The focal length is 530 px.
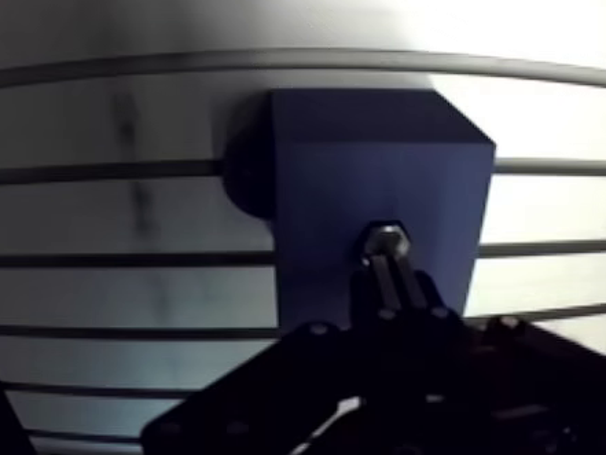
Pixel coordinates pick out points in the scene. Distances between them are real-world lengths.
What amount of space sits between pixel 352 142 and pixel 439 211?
0.134 ft

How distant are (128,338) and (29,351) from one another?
0.069 meters

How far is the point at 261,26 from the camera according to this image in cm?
21.0

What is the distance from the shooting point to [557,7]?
0.690ft

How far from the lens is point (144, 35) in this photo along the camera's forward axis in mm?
207

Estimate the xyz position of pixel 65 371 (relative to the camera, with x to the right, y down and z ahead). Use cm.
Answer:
(-14.8, 9.0, 29.7)

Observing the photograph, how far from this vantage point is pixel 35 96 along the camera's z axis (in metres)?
0.214

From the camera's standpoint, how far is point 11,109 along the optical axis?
0.707ft

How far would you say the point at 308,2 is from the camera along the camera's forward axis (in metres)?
0.206

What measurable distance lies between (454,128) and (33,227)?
20.6 cm

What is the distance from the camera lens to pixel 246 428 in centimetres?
10.0

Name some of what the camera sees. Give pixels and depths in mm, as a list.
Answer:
- blue block [327, 169]: 169 mm

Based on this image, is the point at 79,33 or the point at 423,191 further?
the point at 79,33

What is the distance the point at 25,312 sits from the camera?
0.273m

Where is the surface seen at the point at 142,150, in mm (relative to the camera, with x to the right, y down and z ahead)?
(-73, -35, 232)

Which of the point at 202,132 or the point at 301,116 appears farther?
the point at 202,132

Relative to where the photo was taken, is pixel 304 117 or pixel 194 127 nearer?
pixel 304 117

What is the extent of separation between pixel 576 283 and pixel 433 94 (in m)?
0.163
